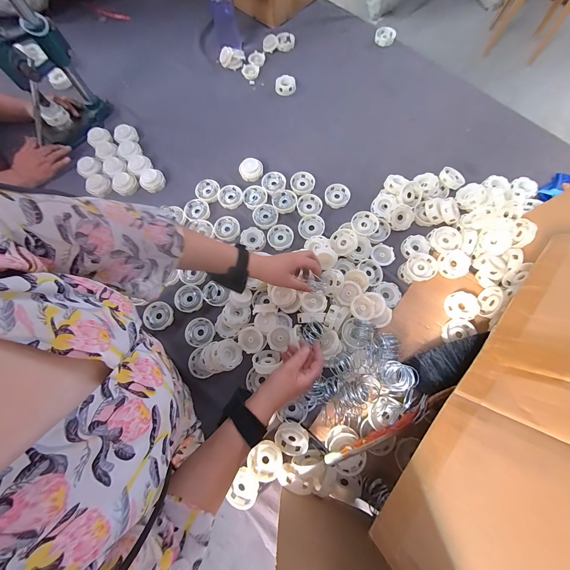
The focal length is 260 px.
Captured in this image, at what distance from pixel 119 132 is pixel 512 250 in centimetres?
99.9

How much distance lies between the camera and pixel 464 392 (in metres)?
0.311

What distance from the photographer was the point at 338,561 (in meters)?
0.301

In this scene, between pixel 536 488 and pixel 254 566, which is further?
pixel 254 566

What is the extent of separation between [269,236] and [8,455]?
532mm

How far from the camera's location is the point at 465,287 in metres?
0.544

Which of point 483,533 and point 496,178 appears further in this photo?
point 496,178

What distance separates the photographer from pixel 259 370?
0.491 m

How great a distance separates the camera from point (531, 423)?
25.4 centimetres

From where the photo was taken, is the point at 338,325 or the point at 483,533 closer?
the point at 483,533

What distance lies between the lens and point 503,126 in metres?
0.686

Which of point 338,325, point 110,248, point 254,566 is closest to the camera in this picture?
point 110,248

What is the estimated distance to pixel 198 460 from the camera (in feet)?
1.063

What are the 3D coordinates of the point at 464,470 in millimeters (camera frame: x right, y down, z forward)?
(176, 183, 256)

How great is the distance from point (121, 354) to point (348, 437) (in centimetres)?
38.2

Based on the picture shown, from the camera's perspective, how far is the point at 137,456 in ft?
0.733

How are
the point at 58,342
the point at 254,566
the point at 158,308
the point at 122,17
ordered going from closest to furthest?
the point at 58,342
the point at 158,308
the point at 254,566
the point at 122,17

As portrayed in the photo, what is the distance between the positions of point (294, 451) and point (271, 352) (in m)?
0.181

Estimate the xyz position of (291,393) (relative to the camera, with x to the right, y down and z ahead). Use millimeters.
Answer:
(9, 153, 366)

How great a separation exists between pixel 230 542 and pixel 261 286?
806 mm

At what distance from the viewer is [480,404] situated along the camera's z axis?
290 mm

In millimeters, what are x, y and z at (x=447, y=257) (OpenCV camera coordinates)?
(339, -58, 544)

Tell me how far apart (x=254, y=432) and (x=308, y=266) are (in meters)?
0.269
